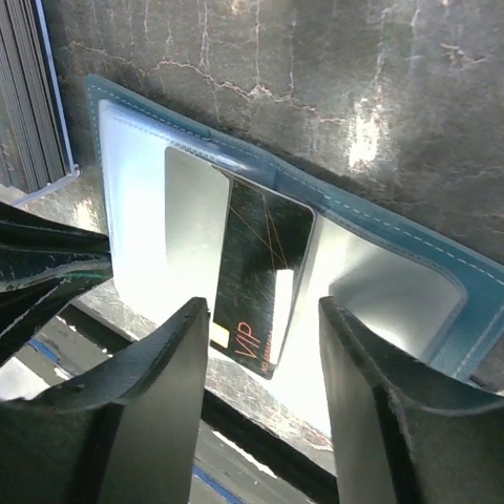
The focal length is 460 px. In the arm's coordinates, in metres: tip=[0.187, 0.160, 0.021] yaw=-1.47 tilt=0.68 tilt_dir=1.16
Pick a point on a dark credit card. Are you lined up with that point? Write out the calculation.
Dark credit card: pixel (268, 230)
Where the gripper would land if it went straight down: (278, 293)
Gap right in the picture ≈ -0.005 m
Gap up in the picture ≈ 0.023 m
Picture right, in the arm's axes = (cos(yaw), sin(yaw)) = (cos(-1.47), sin(-1.47)) = (0.101, -0.995)
Picture up, in the arm's axes = (-sin(yaw), cos(yaw)) = (0.995, 0.101)
Move = gap right · picture right + gap up · picture up = -0.005 · (0.101, -0.995) + 0.023 · (0.995, 0.101) = (0.022, 0.007) m
Goal = tip + move = (0.187, 0.160) + (0.022, 0.007) = (0.209, 0.167) m
Distance to move = √(0.022² + 0.007²) = 0.023 m
Lined up (within 0.02 m)? 0.023 ≥ 0.02, so no
